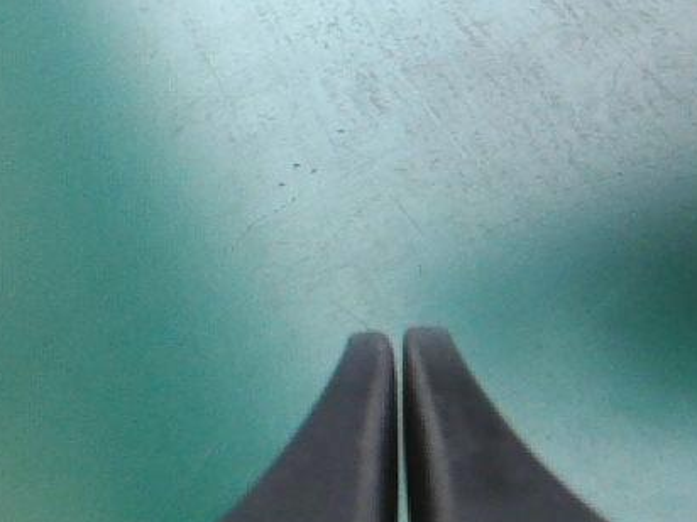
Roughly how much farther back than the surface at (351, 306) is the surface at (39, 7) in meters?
~0.210 metres
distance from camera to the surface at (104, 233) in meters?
~0.411 metres
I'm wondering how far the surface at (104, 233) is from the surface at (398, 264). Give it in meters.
~0.149 metres
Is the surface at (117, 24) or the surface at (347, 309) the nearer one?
the surface at (347, 309)
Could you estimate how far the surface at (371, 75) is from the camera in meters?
~0.443 metres
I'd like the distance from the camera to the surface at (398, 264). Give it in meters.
~0.360 metres
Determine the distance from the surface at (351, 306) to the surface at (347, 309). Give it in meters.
~0.002 metres
